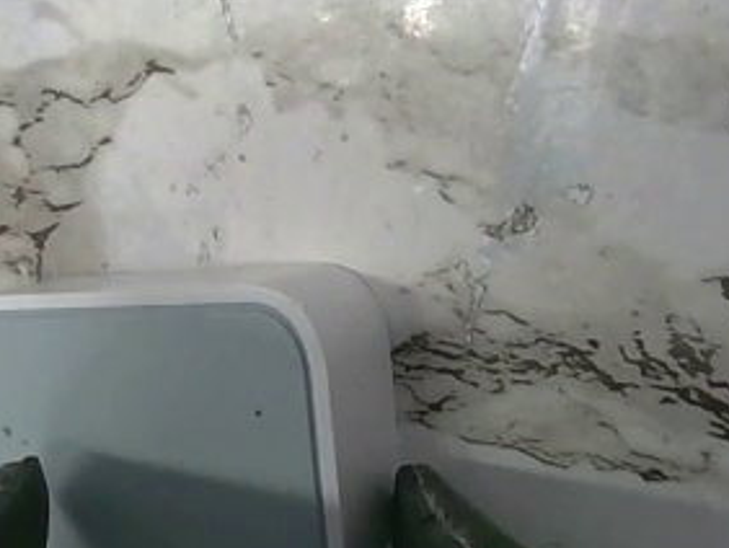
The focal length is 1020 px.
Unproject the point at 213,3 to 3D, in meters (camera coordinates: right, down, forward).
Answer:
(-0.023, -0.041, 0.156)

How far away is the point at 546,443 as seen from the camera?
0.465 feet

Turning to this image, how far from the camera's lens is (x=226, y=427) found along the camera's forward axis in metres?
0.14

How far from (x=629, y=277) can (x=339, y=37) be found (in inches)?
2.06

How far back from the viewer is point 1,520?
4.68 inches

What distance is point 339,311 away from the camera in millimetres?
139

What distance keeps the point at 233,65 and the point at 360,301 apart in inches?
1.64

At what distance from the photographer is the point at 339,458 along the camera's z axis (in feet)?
0.43

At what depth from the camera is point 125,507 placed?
0.14 meters

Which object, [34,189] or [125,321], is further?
[34,189]

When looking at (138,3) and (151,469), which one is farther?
(138,3)

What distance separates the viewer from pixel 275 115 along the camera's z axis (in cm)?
15.4

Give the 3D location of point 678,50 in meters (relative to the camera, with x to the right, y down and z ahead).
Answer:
(0.037, -0.026, 0.128)

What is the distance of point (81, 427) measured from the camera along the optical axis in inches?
5.75

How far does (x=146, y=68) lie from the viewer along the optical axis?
0.16 m

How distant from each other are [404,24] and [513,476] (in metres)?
0.07

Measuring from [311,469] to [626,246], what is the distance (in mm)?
49

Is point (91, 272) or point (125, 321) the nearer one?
point (125, 321)

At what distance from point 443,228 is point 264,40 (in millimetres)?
39

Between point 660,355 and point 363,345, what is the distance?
0.04m

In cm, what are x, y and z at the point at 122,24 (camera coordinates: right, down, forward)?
(-3.9, -4.0, 16.4)
